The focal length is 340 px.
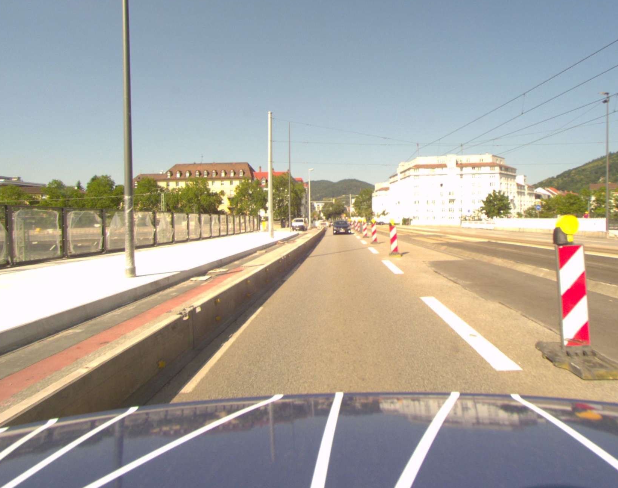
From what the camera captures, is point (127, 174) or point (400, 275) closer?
point (127, 174)

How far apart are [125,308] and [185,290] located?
194 centimetres

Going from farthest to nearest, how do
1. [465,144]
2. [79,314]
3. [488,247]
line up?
[465,144] > [488,247] > [79,314]

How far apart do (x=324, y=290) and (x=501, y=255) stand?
25.3 feet

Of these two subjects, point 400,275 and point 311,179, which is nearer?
point 400,275

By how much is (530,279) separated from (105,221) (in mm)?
15508

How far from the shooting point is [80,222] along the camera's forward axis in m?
13.6

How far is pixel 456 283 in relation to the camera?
812cm

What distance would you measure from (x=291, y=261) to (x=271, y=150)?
16701 millimetres

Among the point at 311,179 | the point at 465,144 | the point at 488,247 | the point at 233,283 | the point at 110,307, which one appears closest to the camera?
the point at 110,307

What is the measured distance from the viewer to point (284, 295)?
25.7ft

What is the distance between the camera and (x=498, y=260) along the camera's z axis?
10431mm

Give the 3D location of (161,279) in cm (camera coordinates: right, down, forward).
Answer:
(-390, 92, 969)

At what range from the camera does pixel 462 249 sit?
47.2 feet

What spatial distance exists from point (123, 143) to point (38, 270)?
549cm

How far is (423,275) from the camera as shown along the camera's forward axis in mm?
9448

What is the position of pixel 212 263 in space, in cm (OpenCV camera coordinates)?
(-336, 67, 1266)

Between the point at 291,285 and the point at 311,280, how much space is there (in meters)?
0.70

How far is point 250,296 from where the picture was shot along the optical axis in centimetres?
674

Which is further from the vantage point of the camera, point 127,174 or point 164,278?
point 164,278

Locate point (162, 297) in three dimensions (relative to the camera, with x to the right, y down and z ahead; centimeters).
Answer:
(-349, 126, 877)

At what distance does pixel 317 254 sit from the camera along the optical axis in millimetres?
16146

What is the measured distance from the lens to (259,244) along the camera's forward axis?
21.0 m
